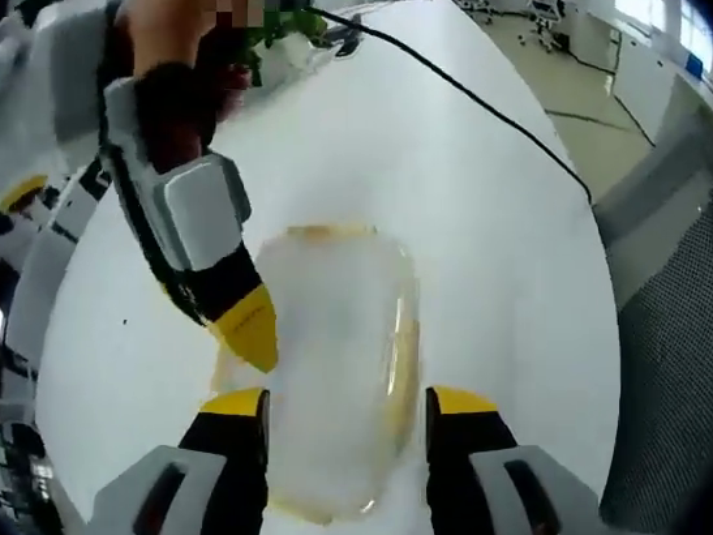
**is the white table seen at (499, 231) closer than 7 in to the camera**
No

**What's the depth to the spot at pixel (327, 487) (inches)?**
6.6 in

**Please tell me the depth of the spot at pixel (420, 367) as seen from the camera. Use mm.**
195 mm

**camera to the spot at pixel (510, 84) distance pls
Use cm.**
32.4 cm

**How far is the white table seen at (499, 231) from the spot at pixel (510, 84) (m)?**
0.309 m

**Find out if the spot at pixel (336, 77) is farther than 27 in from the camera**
No

